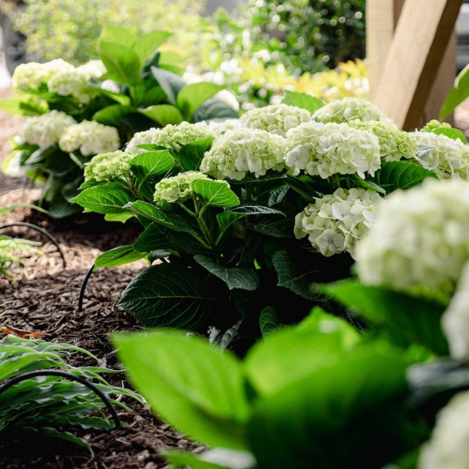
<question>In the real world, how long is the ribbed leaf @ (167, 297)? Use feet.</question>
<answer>Around 0.5 ft</answer>
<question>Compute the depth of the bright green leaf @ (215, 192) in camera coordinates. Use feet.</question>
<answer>Around 4.4 ft</answer>
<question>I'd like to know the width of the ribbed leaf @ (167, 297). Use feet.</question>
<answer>Around 0.3 ft</answer>
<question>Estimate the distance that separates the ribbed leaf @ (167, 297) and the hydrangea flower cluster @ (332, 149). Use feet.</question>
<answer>Around 1.2 ft</answer>
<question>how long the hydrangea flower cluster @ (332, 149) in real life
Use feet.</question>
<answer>Around 0.5 ft</answer>
